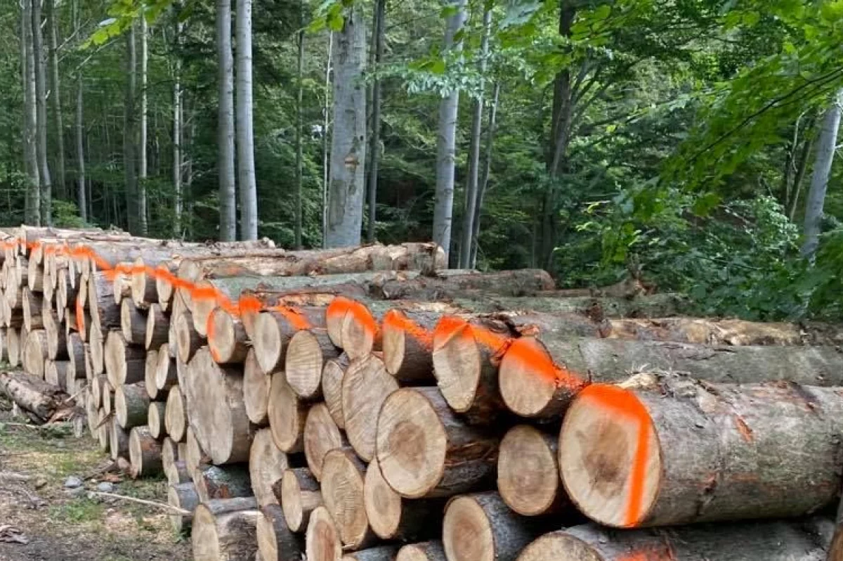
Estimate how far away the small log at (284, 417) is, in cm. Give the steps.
Endpoints: (283, 372), (279, 449)
Actual size: about 36.0 cm
Size in pixels = sqrt((283 - 279)^2 + (449 - 372)^2) = 77 px
Focal length: about 720 px
Depth = focal length * actual size / size in pixels = 720 * 36.0 / 77 = 336.6 cm
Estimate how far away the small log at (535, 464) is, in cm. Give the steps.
Endpoints: (530, 425), (530, 516)
Actual size: about 26.5 cm
Size in pixels = 516 - 425 = 91 px
Depth = focal length * actual size / size in pixels = 720 * 26.5 / 91 = 209.7 cm
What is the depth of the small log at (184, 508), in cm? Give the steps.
Endpoints: (180, 483), (186, 533)
Actual size: about 28.4 cm
Size in pixels = sqrt((186 - 180)^2 + (533 - 483)^2) = 50 px
Depth = focal length * actual size / size in pixels = 720 * 28.4 / 50 = 409.0 cm
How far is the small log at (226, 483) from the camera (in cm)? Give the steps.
Endpoints: (193, 484), (249, 479)
Actual size: about 30.4 cm
Size in pixels = sqrt((249 - 193)^2 + (484 - 479)^2) = 56 px
Depth = focal length * actual size / size in pixels = 720 * 30.4 / 56 = 390.9 cm
